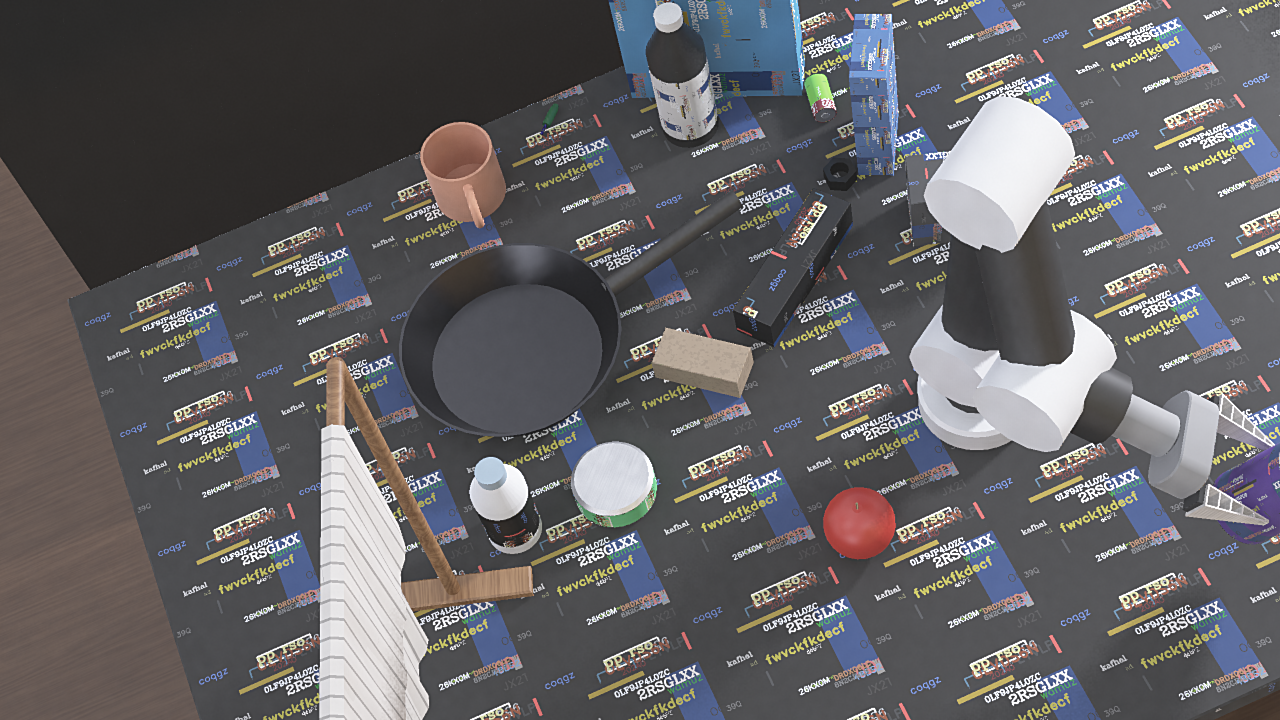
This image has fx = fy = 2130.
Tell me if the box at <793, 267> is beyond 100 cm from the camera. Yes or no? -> yes
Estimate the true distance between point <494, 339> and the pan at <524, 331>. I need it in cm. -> approximately 3 cm
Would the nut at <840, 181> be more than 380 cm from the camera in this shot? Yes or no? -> no
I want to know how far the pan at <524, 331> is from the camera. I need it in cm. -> approximately 231 cm
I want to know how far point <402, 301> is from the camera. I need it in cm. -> approximately 236 cm
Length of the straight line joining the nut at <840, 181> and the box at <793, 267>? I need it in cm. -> approximately 14 cm
